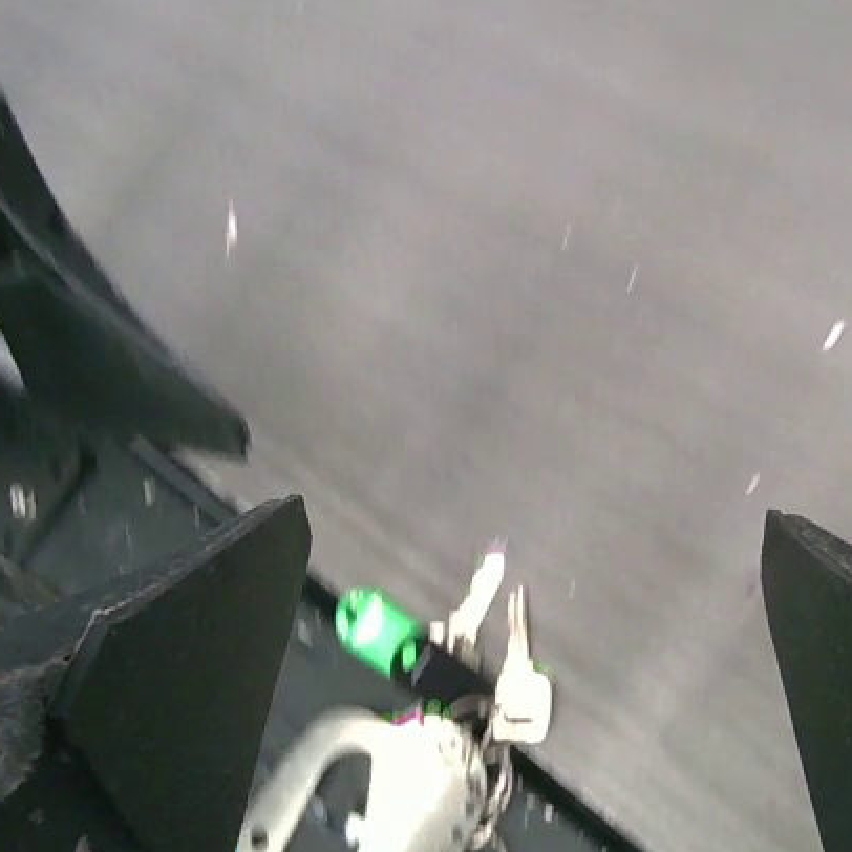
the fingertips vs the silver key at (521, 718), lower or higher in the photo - higher
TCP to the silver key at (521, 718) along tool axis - 1.3 inches
